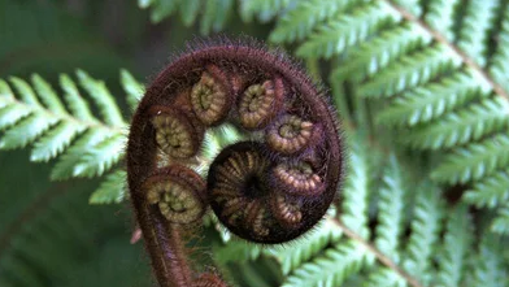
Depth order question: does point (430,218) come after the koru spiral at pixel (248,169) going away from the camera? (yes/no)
Yes.
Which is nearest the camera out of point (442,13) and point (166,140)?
point (166,140)
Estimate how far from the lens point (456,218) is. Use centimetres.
49.1
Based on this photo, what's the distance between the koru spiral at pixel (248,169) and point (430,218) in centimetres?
15.7
